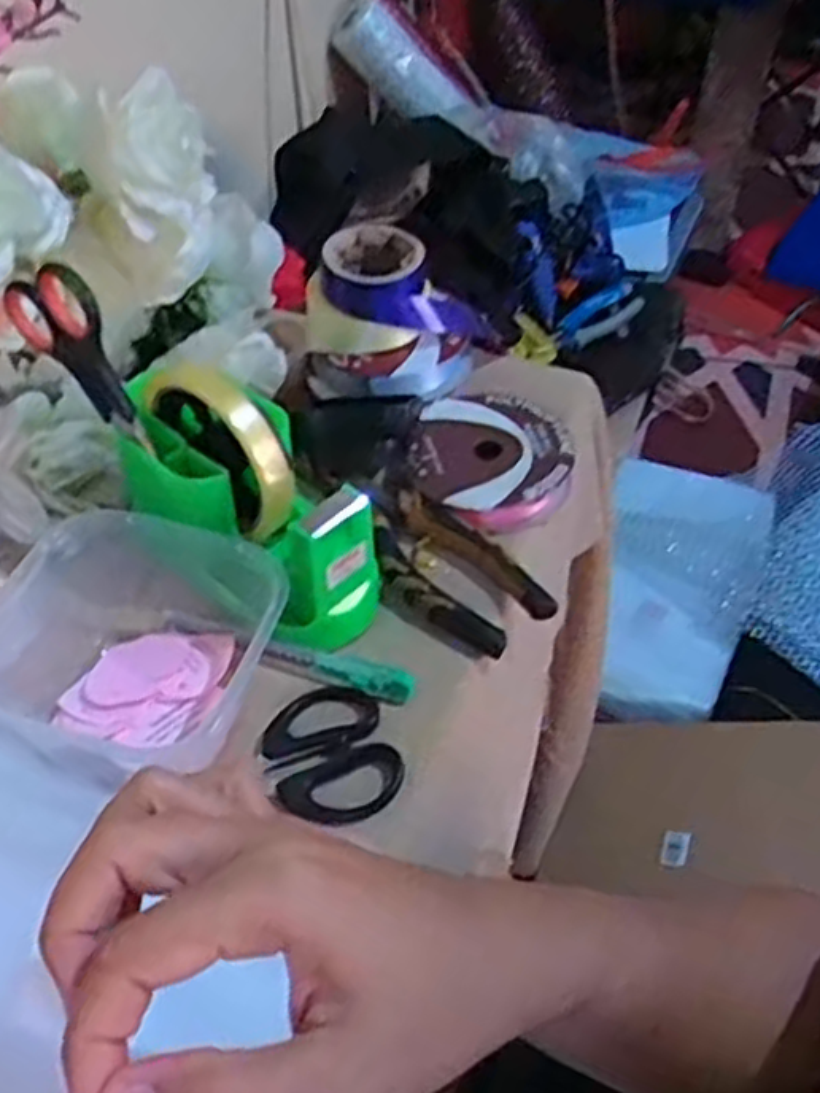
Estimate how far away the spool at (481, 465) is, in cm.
56.2
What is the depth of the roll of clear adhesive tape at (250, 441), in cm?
48.3
